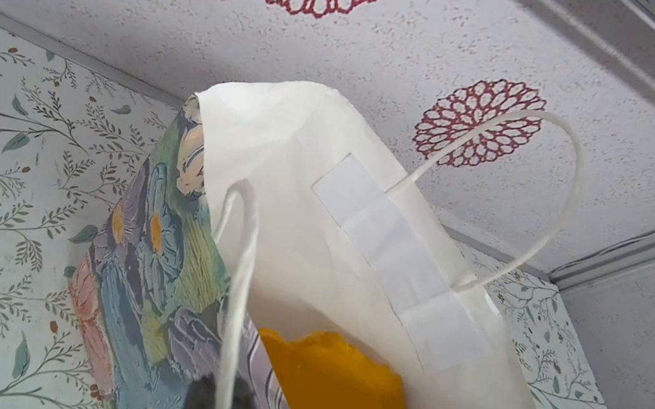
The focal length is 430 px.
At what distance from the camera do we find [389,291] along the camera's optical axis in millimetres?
287

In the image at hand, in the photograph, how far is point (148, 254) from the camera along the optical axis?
197mm

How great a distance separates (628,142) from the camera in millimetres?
744

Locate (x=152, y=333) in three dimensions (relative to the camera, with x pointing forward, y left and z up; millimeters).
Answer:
(207, 88, -61)

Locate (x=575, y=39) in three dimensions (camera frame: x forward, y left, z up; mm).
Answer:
(587, -285, 189)

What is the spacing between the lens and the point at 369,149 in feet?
0.915

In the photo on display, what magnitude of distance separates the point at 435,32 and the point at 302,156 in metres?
0.351

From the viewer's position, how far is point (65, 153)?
1.335ft

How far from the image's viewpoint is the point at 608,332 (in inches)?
38.32

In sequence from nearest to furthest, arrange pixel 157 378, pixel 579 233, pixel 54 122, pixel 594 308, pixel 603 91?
pixel 157 378 → pixel 54 122 → pixel 603 91 → pixel 579 233 → pixel 594 308

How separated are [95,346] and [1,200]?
0.166 meters

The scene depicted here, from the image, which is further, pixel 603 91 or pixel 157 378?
pixel 603 91

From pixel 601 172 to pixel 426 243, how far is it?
638 mm

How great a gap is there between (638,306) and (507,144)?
0.434m

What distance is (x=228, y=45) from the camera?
1.714ft

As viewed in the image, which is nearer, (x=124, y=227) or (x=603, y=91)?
(x=124, y=227)

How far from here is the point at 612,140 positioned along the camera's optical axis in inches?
29.09

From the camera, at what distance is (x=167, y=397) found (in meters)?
0.206

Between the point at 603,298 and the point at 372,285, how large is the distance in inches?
33.75

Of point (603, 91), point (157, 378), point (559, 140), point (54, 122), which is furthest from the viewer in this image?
point (559, 140)

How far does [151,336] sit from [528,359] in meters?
0.730

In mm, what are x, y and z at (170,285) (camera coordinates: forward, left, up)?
(184, 71, -34)

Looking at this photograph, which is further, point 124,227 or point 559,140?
point 559,140
